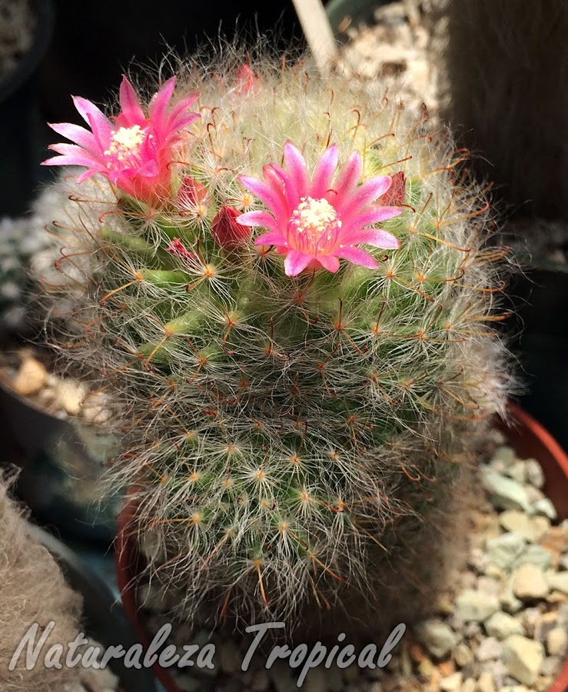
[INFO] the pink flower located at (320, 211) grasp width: 0.7 inches
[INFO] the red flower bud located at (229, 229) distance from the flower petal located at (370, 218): 0.6 inches
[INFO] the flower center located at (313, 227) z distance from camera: 4.7 inches
